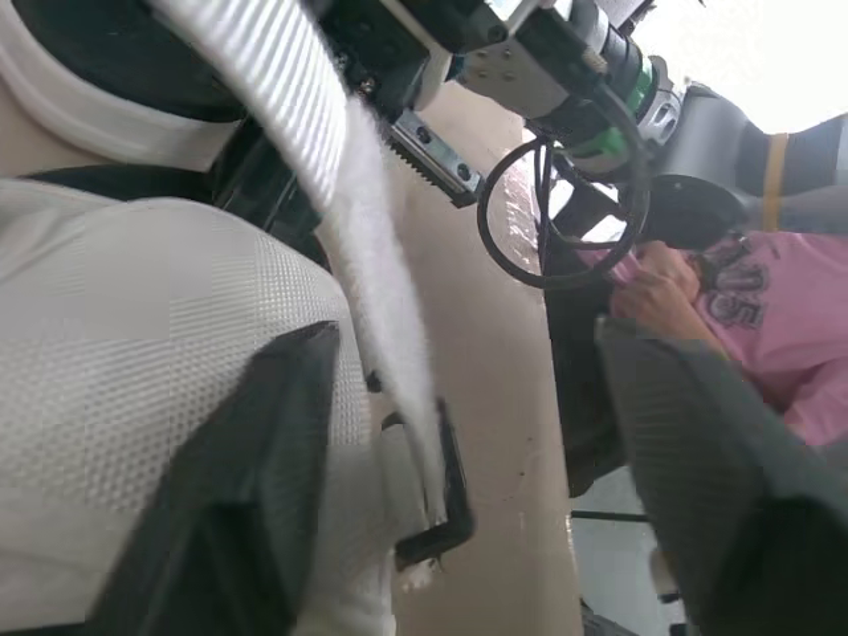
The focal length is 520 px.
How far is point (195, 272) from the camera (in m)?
0.104
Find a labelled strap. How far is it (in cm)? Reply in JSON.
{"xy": [778, 146], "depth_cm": 26.5}
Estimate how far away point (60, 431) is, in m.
0.071
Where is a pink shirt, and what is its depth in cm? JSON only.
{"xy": [773, 301], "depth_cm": 81.1}
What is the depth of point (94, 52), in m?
0.161
